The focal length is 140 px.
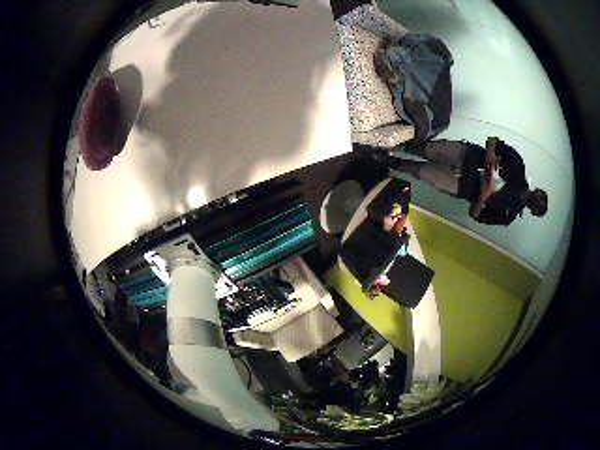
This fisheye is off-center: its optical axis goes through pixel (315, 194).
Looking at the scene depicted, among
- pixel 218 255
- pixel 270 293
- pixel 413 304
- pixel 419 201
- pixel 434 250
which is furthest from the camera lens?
pixel 419 201

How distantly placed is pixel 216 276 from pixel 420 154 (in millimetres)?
1394

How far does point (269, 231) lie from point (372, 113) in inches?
31.05

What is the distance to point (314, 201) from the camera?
1.275m

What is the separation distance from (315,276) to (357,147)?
4.176ft

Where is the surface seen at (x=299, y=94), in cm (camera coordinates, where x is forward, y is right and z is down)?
(17.8, -2.7, -14.1)

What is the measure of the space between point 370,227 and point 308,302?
864 mm

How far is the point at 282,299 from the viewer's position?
1.428 ft

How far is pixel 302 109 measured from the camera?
19.0 cm

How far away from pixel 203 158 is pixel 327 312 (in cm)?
150.7

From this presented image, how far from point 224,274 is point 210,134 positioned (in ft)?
0.897

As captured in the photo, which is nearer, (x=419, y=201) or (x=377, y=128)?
(x=377, y=128)

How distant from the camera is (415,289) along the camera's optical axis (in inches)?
24.01

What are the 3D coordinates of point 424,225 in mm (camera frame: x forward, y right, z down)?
(1468, 1352, 440)

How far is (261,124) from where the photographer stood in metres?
0.167

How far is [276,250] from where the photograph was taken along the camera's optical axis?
29.9cm

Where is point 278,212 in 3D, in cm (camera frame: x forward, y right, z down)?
(27.4, -7.9, 4.4)

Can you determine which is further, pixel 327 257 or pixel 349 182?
pixel 327 257

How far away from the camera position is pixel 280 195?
0.858 feet

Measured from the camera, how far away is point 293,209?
0.951ft

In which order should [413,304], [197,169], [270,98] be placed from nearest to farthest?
[197,169], [270,98], [413,304]

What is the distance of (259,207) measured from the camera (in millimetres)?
249

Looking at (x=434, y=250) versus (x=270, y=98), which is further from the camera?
(x=434, y=250)
